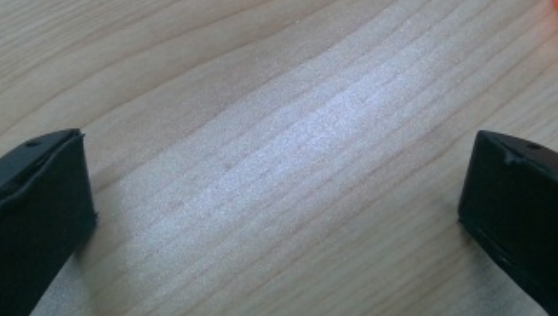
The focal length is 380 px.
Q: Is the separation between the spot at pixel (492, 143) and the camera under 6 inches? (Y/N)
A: Y
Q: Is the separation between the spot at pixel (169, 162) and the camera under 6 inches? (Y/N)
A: Y
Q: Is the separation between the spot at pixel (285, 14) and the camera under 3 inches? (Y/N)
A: N
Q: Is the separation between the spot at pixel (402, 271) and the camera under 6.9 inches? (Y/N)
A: Y
